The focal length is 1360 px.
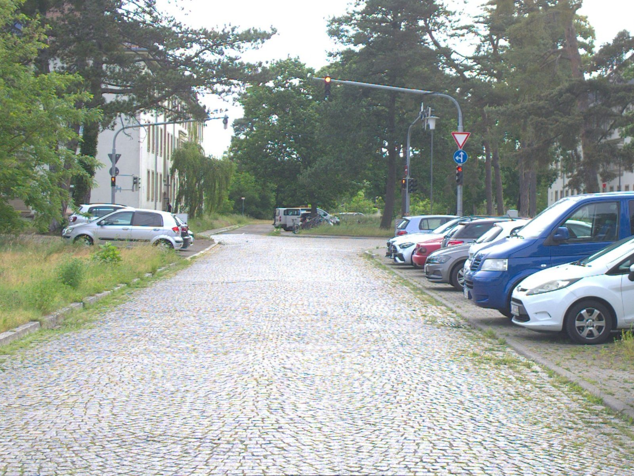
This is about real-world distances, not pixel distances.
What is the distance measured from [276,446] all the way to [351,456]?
576 millimetres

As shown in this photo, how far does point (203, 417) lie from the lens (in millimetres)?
10083

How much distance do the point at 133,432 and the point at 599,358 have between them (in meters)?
7.72

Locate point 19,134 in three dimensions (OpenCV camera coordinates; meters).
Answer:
(-8.85, -3.06, 40.37)

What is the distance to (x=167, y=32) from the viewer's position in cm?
6078

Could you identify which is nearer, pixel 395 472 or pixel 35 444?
pixel 395 472

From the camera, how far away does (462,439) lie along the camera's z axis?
9343 millimetres

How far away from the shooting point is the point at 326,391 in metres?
11.5

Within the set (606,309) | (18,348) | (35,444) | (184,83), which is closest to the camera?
(35,444)

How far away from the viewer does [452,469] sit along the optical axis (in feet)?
26.8

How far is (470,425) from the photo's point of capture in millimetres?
9991

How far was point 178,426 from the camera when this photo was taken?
31.1 ft

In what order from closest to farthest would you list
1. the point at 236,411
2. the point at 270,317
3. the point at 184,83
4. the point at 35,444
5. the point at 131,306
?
1. the point at 35,444
2. the point at 236,411
3. the point at 270,317
4. the point at 131,306
5. the point at 184,83

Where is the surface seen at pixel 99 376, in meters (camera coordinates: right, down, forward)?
(-2.02, 1.27, 12.61)

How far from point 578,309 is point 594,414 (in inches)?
226

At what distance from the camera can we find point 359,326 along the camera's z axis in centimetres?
1868

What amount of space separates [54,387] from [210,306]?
9679 millimetres

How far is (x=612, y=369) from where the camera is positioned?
47.8ft

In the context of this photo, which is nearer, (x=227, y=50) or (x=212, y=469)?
(x=212, y=469)

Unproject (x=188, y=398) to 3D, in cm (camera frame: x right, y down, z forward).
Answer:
(-104, 129, 1099)

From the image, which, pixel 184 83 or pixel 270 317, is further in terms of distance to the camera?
pixel 184 83

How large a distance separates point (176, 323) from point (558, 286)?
520 centimetres

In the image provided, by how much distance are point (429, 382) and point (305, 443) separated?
12.0 feet
